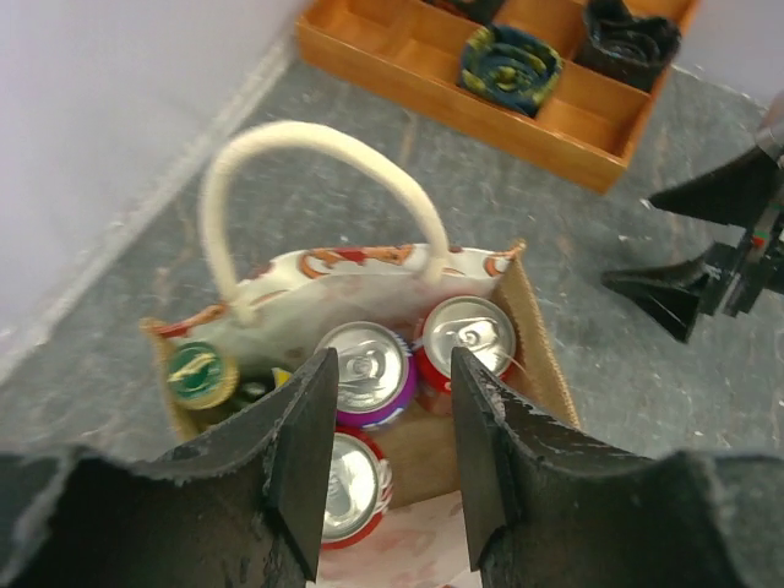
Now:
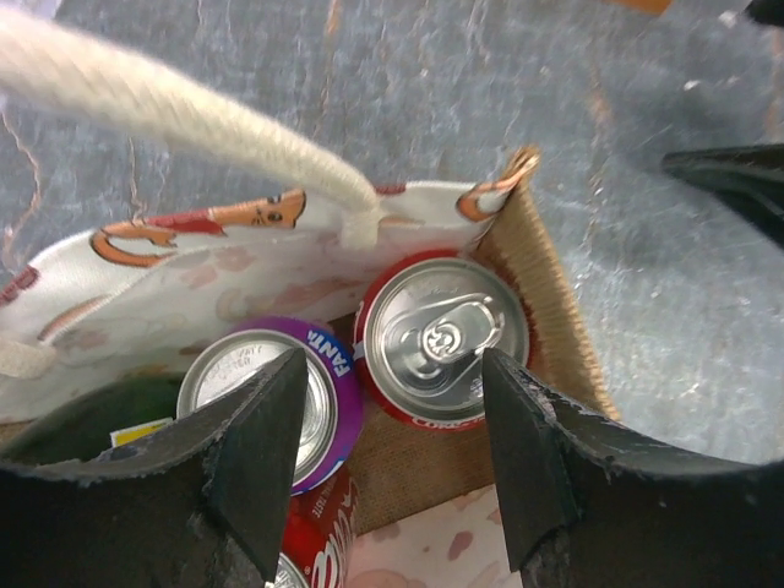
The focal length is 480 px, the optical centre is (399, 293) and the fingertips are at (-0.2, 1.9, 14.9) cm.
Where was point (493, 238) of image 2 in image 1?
[500, 289]
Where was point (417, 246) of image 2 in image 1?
[458, 290]
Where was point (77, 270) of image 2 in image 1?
[285, 270]
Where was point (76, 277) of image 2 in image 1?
[283, 274]
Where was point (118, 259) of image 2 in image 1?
[303, 270]
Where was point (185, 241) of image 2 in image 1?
[340, 266]
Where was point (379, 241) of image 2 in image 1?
[439, 283]
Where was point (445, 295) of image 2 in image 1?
[471, 316]
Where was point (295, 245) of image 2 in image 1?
[393, 279]
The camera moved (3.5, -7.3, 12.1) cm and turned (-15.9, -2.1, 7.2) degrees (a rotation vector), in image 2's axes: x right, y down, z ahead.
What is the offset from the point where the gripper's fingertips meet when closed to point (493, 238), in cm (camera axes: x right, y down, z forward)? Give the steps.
In image 1: (500, 289)
Lens distortion: small
Corrected for the turn = (500, 289) rotated by (15.9, 2.1, -7.2) degrees = (514, 137)
Shift in y = 137 - 238 = -101 px
Pixels from centre = 137 - 293 = -156 px
Depth = (focal length × move down - pixels from centre × move ahead) / shift = (480 × (-7.3) - (-156) × 12.1) / (-101) = (-3504 - (-1887.6)) / (-101) = -1616.4 / (-101) = 16.0 cm
Right of the camera = (x - centre x) × depth / focal length = (493 - 399) × 16.0 / 480 = 3.1 cm
Down from the camera = (y - centre y) × depth / focal length = (238 - 293) × 16.0 / 480 = -1.8 cm
Offset = (right, down, depth) - fingertips = (3.1, -1.8, 16.0) - (-0.2, 1.9, 14.9) = (3.3, -3.7, 1.1) cm
Would closing now pinch that exact spot? no
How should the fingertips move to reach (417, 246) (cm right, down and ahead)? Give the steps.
In image 1: (458, 290)
Lens distortion: small
Corrected for the turn = (458, 290) rotated by (15.9, 2.1, -7.2) degrees = (469, 144)
Shift in y = 144 - 246 = -102 px
Pixels from centre = 144 - 293 = -149 px
Depth = (focal length × move down - pixels from centre × move ahead) / shift = (480 × (-7.3) - (-149) × 12.1) / (-102) = (-3504 - (-1802.9)) / (-102) = -1701.1 / (-102) = 16.7 cm
Right of the camera = (x - centre x) × depth / focal length = (417 - 399) × 16.7 / 480 = 0.6 cm
Down from the camera = (y - centre y) × depth / focal length = (246 - 293) × 16.7 / 480 = -1.6 cm
Offset = (right, down, depth) - fingertips = (0.6, -1.6, 16.7) - (-0.2, 1.9, 14.9) = (0.8, -3.5, 1.8) cm
Would closing now pinch that exact spot? no
